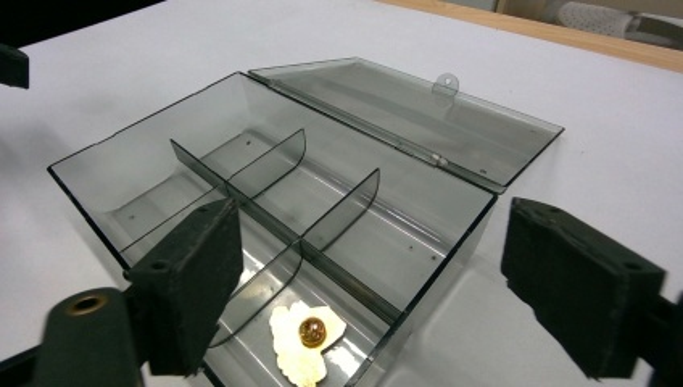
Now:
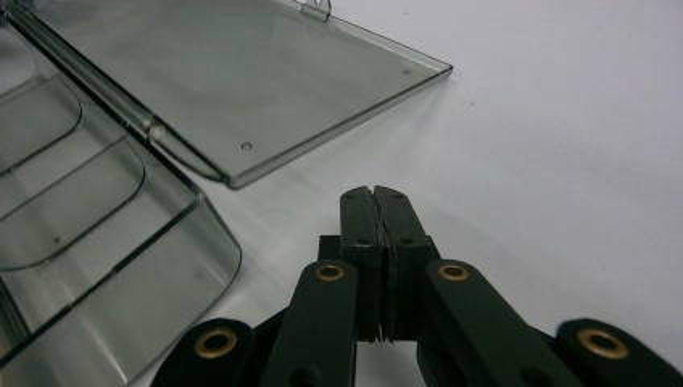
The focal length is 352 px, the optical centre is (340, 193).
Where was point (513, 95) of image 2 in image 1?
[610, 148]
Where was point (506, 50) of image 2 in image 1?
[595, 118]
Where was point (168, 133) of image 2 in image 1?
[448, 162]
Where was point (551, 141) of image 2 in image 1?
[648, 177]
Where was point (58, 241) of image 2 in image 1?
[326, 238]
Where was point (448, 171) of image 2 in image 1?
[583, 195]
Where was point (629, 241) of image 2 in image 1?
out of view
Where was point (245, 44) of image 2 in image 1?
[401, 110]
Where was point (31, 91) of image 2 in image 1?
[252, 139]
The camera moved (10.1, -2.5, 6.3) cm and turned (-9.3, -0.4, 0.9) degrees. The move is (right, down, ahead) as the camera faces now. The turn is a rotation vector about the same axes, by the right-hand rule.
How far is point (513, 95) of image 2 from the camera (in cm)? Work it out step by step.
Same point in image 1: (610, 148)
Lens distortion: small
Corrected for the turn = (610, 148) rotated by (9.3, 0.4, -0.9) degrees = (623, 83)
Parallax in x = 623 − 513 = 110 px
Pixels from centre = 623 − 340 = 283 px
Depth = (focal length × move right − pixels from centre × move ahead) ÷ parallax = (352 × 10.1 − 283 × 6.3) ÷ 110 = (3555.2 − 1782.9) ÷ 110 = 1772.3 ÷ 110 = 16.1 cm
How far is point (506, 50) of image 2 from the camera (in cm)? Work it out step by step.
Same point in image 1: (595, 118)
Lens distortion: small
Corrected for the turn = (595, 118) rotated by (9.3, 0.4, -0.9) degrees = (610, 51)
Parallax in x = 610 − 506 = 104 px
Pixels from centre = 610 − 340 = 270 px
Depth = (focal length × move right − pixels from centre × move ahead) ÷ parallax = (352 × 10.1 − 270 × 6.3) ÷ 104 = (3555.2 − 1701) ÷ 104 = 1854.2 ÷ 104 = 17.8 cm
